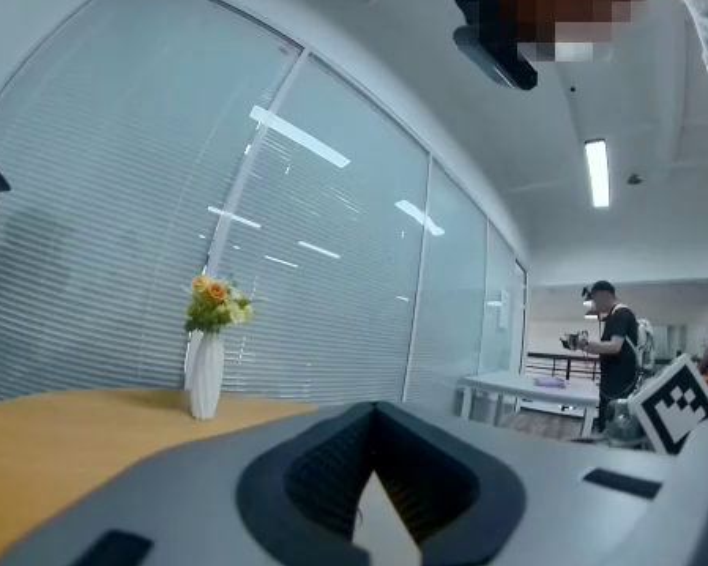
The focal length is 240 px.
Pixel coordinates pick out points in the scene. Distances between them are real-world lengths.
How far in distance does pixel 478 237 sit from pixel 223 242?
2031mm

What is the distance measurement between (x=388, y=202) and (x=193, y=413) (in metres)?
1.221

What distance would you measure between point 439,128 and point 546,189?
7.512 feet

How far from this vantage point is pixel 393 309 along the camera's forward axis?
123.1cm

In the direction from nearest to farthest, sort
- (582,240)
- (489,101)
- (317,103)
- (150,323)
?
1. (150,323)
2. (317,103)
3. (489,101)
4. (582,240)

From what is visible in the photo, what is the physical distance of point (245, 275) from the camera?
2.595 ft

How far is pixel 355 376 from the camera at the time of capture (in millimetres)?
1058

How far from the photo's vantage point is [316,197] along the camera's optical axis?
3.204 feet

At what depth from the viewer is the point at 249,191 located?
0.806 meters

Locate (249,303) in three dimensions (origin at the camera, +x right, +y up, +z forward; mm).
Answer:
(-264, -51, 581)

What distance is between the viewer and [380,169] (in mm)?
1225

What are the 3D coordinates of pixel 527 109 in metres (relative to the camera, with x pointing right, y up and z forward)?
(1.765, 1.836, 1.797)

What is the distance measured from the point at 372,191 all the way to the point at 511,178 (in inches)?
109.64

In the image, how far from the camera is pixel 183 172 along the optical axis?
2.197ft

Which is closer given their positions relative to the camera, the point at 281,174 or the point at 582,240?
the point at 281,174

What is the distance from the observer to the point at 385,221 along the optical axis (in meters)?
1.224

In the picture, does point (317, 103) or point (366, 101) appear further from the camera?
point (366, 101)

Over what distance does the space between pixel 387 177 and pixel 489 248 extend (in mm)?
1493

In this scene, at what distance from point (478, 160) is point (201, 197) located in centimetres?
253.0

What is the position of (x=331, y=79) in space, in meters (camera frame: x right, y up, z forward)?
(-0.132, 1.074, 1.041)

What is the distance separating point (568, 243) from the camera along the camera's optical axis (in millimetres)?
2919

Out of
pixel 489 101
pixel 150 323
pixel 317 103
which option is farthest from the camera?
pixel 489 101
